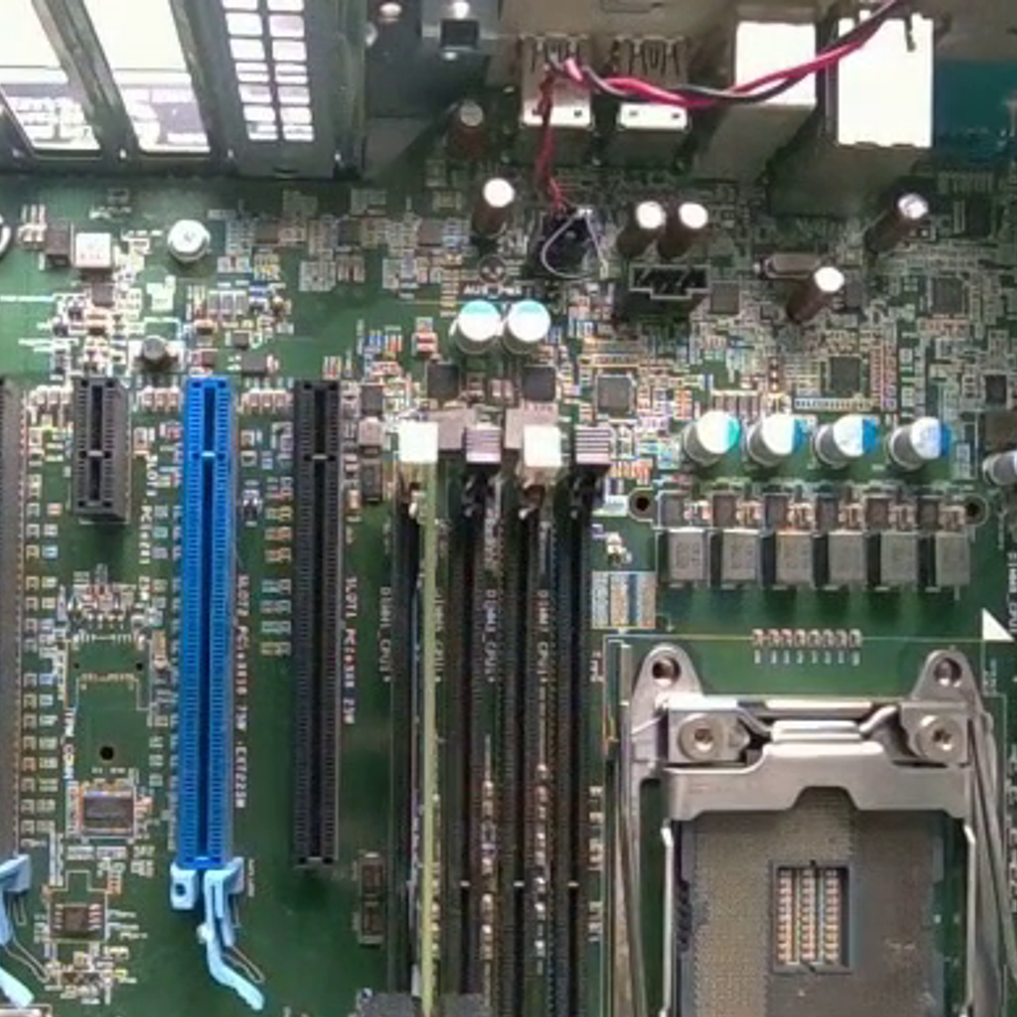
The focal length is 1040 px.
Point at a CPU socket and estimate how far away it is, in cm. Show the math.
Position in the image: (813, 892)
Opposite edges: (612, 913), (1007, 913)
Span in pixels = 1007 − 612 = 395 px
True span ≈ 7.8 cm
Distance = focal length × true span / span in pixels = 1040 × 7.8 / 395 = 20.5 cm
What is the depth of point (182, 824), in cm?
19.1
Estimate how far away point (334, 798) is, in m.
0.196
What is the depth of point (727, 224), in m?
0.205
